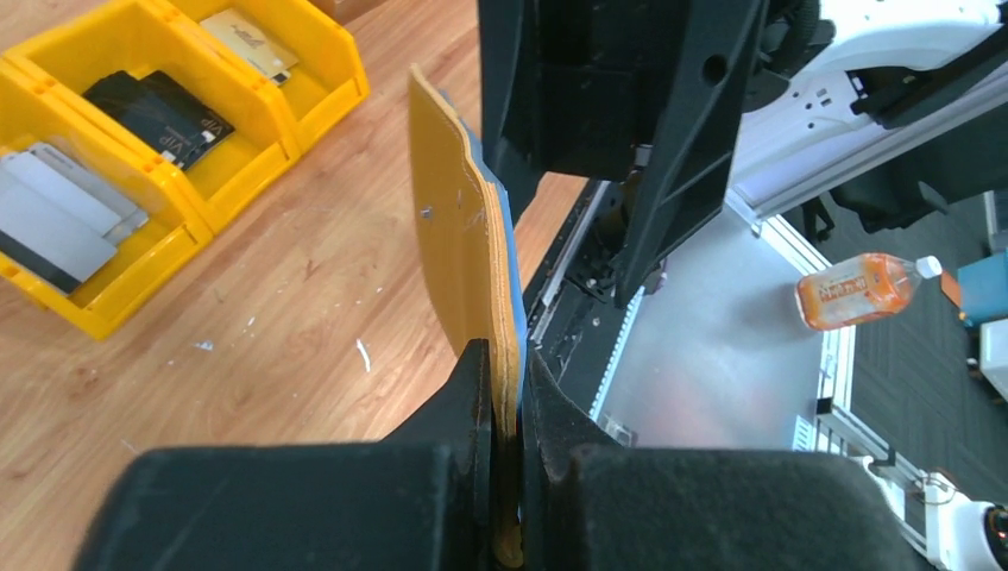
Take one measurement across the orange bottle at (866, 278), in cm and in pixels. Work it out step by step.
True size ≈ 10.3 cm
Edge pixels: (860, 255), (878, 318)
Size in the image = √((878 − 860)² + (318 − 255)²) = 66 px
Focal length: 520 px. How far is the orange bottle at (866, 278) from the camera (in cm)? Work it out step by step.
Distance = focal length × true size / size in the image = 520 × 10.3 / 66 = 81.2 cm
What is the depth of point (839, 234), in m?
2.690
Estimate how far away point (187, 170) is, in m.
0.474
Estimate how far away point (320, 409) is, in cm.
47.1
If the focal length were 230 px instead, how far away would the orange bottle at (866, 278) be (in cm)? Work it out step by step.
Distance = focal length × true size / size in the image = 230 × 10.3 / 66 = 35.9 cm
